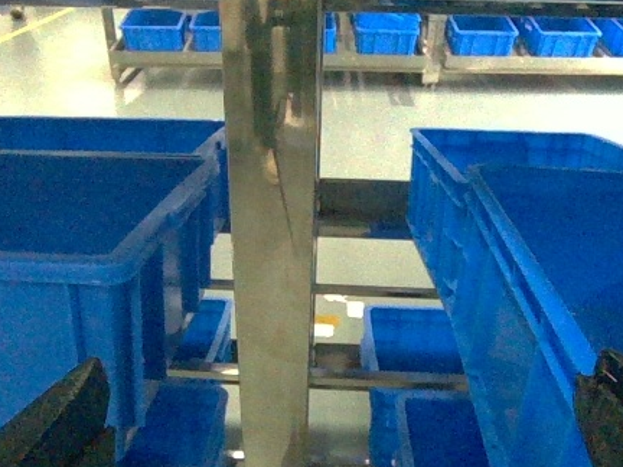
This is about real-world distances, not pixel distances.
1. Distance, point (424, 162) to point (407, 450)?
40.7 centimeters
2. Is point (51, 424) more remote from the camera than point (116, 303)?
No
3. What's the depth of point (407, 450) in this frame?
80.7 centimeters
4. For this image, is the camera closer to point (571, 140) or not, when compared with point (133, 291)?
No
5. Identify whichever of point (542, 366) and point (424, 162) lies farther from the camera.
Point (424, 162)
